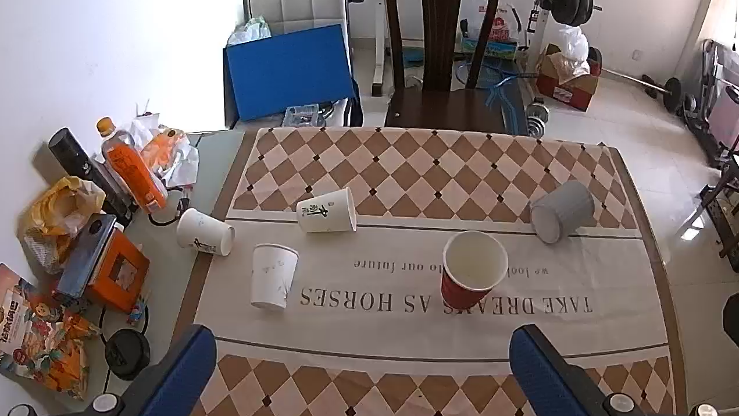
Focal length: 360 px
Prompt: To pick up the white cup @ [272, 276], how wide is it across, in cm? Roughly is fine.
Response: roughly 6 cm

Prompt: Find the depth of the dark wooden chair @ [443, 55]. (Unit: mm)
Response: roughly 1247 mm

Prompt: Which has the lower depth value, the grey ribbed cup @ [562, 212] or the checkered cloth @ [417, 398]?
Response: the checkered cloth

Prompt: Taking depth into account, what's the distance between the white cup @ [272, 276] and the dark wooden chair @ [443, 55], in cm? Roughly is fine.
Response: roughly 113 cm

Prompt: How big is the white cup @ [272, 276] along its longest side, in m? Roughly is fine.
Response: roughly 0.09 m

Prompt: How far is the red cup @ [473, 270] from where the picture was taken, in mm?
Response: roughly 490 mm

